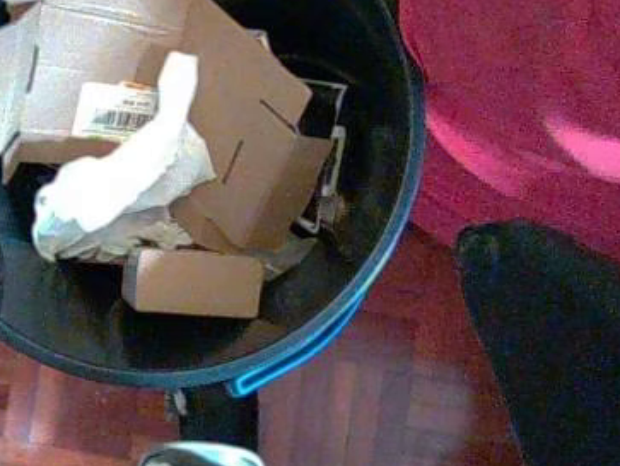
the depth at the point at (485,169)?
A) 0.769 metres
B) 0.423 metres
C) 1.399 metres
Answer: B) 0.423 metres
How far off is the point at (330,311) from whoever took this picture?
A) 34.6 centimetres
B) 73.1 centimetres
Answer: A) 34.6 centimetres
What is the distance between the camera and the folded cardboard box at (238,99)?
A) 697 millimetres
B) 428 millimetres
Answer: B) 428 millimetres
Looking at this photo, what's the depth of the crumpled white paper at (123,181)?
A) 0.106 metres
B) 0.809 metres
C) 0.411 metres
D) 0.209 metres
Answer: C) 0.411 metres
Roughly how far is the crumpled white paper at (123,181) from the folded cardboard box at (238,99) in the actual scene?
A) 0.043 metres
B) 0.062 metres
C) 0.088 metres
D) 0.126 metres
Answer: C) 0.088 metres
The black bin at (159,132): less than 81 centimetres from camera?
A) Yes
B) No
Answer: A) Yes
